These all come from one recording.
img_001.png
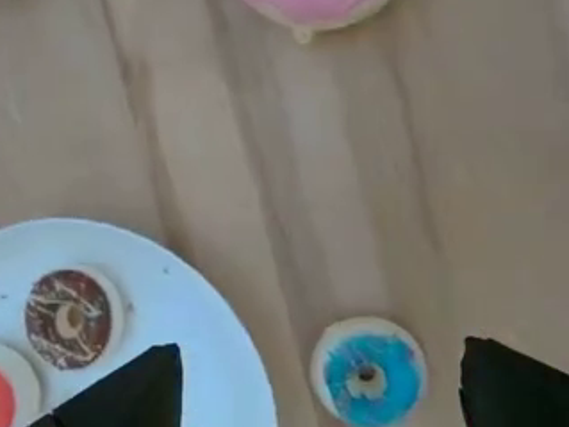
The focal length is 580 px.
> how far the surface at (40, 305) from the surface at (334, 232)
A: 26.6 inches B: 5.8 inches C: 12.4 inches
B
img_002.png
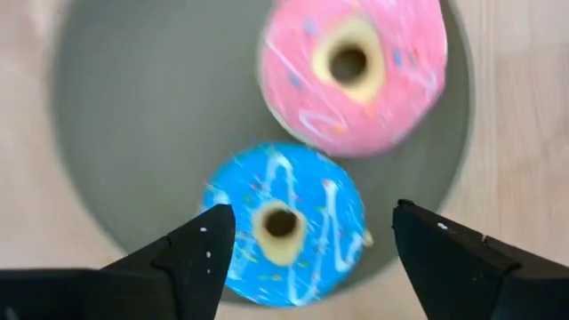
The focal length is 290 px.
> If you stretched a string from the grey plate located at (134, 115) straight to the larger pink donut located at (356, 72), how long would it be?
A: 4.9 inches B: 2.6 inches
A
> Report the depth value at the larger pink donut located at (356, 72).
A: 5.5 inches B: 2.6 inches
A
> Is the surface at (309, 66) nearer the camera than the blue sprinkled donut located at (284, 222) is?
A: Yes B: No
A
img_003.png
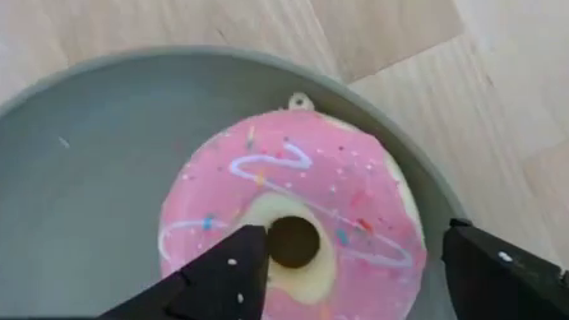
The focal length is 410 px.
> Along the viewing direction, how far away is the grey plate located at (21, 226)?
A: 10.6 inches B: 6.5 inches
B
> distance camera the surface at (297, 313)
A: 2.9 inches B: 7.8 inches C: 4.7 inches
C
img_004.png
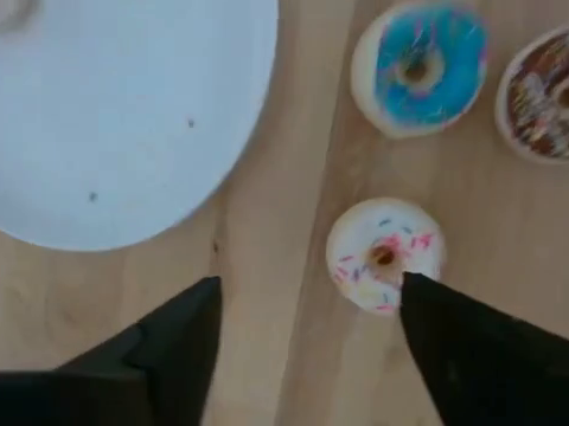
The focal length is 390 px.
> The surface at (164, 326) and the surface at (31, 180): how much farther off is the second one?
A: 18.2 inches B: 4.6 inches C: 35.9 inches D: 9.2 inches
B
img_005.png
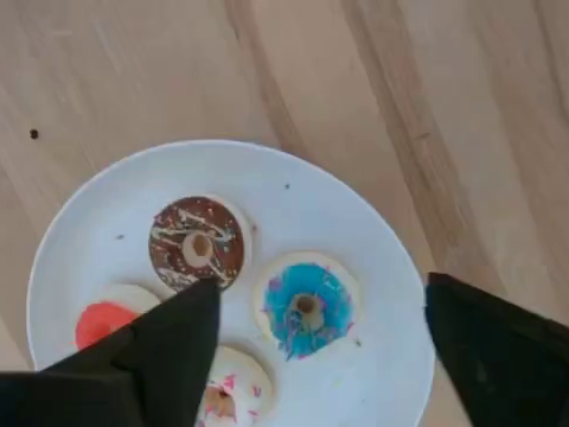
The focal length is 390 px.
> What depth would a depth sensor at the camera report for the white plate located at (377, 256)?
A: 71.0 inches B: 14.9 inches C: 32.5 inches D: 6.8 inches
D
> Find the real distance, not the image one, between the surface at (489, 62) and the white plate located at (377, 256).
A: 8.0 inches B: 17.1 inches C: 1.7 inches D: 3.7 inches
D
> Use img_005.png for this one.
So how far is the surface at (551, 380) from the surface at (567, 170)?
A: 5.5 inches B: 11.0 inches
A
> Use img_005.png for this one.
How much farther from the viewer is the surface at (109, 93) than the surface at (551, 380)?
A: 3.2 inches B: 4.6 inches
B
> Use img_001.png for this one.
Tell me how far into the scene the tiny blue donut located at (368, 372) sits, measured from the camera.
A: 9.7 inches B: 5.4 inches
A
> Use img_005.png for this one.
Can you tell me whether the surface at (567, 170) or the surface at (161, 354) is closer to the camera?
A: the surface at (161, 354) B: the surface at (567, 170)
A
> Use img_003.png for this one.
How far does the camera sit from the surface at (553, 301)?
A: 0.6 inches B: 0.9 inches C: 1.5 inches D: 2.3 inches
D
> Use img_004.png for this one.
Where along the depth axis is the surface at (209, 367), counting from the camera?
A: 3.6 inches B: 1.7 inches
A
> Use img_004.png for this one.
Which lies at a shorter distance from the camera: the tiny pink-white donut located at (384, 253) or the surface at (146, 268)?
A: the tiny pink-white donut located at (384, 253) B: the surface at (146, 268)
A
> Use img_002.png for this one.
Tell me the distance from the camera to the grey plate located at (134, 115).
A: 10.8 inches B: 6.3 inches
B
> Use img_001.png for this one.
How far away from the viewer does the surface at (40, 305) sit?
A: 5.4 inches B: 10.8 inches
B
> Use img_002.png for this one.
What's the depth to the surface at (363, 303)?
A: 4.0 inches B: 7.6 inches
B
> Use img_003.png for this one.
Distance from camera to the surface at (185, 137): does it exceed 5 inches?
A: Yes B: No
A
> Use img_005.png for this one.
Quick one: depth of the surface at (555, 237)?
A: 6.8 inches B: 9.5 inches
A
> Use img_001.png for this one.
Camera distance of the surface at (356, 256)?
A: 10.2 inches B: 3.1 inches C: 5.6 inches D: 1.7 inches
A
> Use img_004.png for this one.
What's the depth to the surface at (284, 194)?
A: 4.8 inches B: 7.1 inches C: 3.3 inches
B
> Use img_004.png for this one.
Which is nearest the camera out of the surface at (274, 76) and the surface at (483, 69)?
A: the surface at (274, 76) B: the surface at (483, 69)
B
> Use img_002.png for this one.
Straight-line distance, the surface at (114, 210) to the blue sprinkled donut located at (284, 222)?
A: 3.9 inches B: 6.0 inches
A
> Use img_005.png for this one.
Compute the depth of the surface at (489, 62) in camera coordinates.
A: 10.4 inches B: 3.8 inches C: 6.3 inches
C
